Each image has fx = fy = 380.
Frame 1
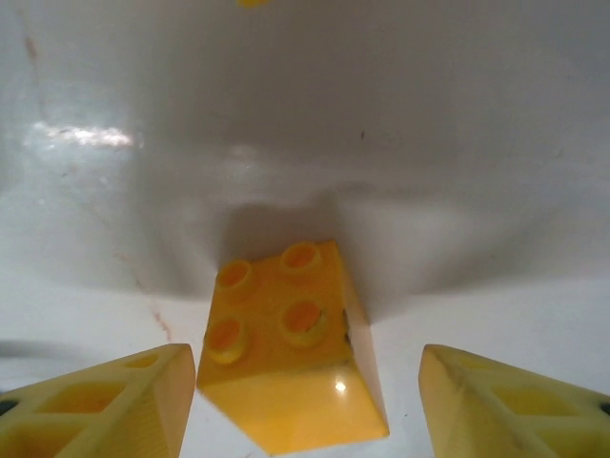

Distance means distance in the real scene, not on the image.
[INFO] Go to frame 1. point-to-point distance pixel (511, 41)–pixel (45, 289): 5 inches
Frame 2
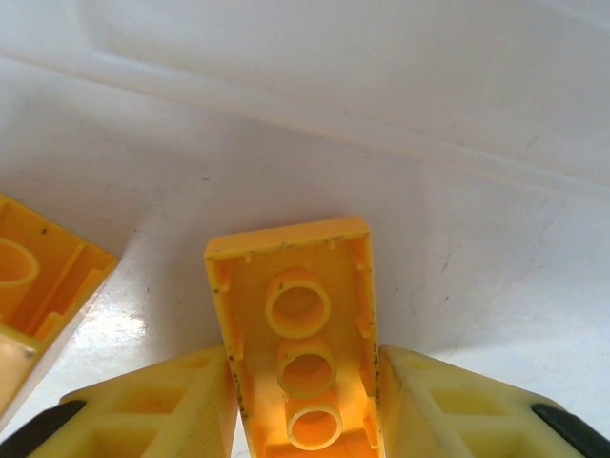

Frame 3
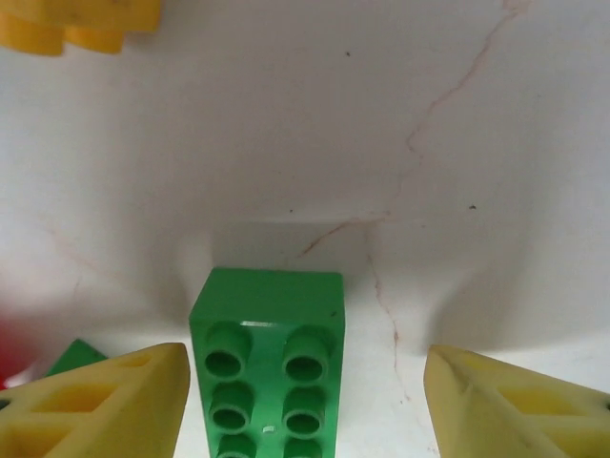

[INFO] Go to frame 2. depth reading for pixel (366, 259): 3 inches
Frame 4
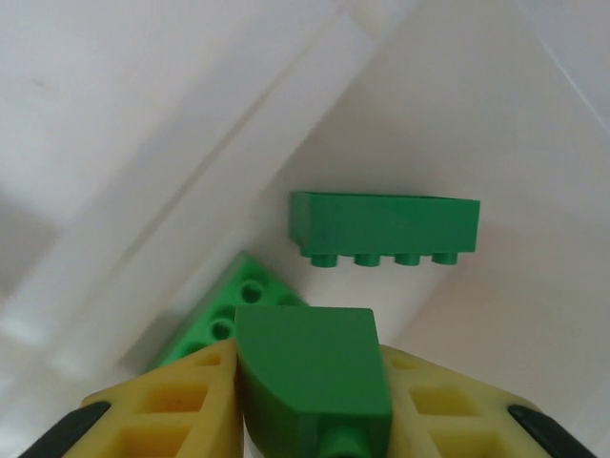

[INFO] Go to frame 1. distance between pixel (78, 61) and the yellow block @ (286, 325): 2 inches
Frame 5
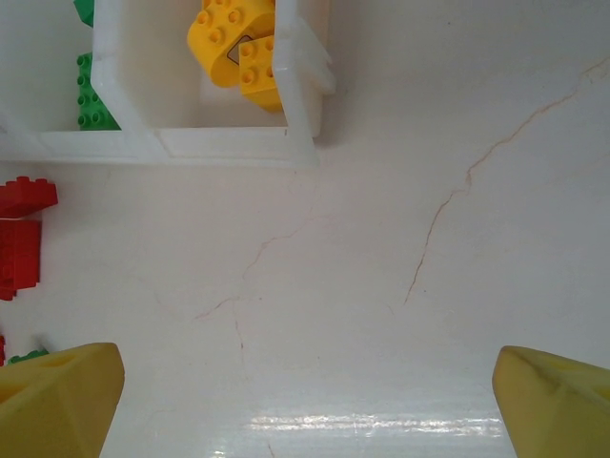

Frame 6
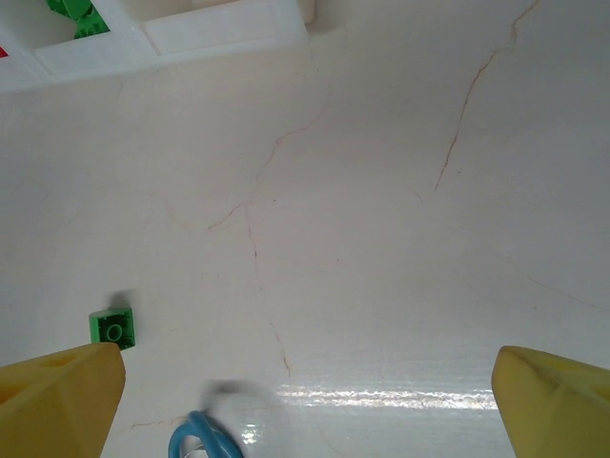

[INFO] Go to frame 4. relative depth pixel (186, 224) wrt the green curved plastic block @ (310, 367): 3 inches
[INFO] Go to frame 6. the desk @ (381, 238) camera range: 8 inches
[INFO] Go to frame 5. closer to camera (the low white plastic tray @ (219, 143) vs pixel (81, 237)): The low white plastic tray @ (219, 143)
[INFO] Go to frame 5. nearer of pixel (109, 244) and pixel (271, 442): Pixel (271, 442)
